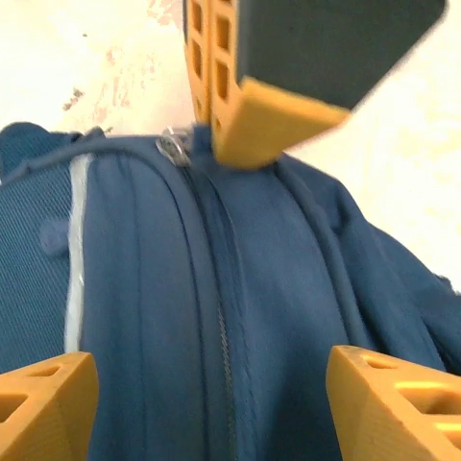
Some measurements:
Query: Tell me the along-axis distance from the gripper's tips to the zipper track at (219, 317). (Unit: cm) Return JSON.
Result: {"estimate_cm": 2}
